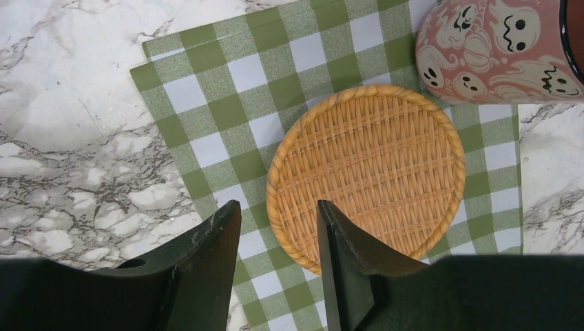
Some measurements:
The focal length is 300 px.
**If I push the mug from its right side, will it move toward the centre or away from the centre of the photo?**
Toward the centre.

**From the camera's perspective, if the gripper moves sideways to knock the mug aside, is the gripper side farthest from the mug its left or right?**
Left.

